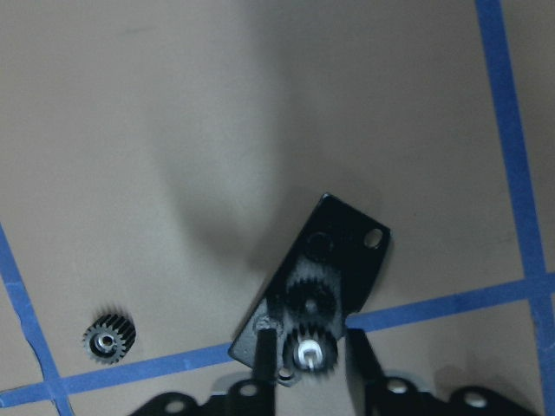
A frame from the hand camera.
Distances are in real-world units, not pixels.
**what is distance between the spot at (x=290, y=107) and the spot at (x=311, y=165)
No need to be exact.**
It's about 3 cm.

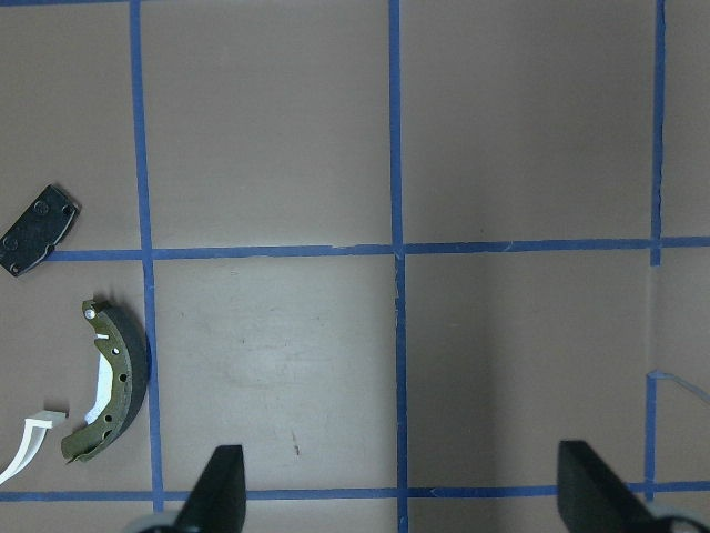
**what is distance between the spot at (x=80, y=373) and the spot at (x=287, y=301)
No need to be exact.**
It's about 21 cm.

